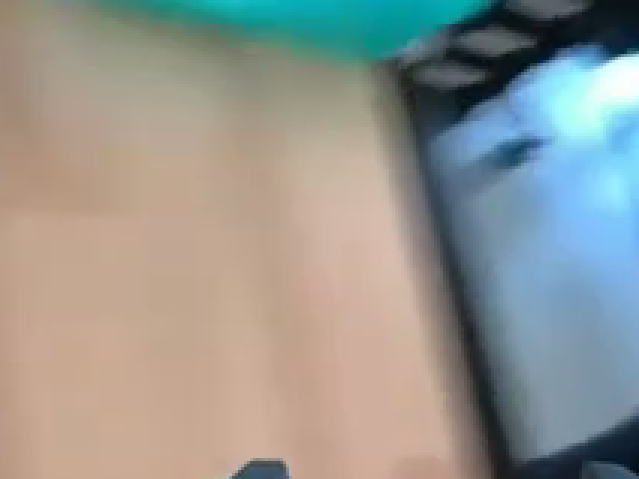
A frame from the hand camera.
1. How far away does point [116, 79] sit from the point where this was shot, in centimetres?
Approximately 37 cm.
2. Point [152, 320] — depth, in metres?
Roughly 0.33 m from the viewpoint.
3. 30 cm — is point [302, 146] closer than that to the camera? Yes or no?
no
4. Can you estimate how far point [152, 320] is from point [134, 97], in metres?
Around 0.09 m, point to point.
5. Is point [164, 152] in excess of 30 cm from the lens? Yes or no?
yes
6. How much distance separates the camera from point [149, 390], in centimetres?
Roughly 32 cm.
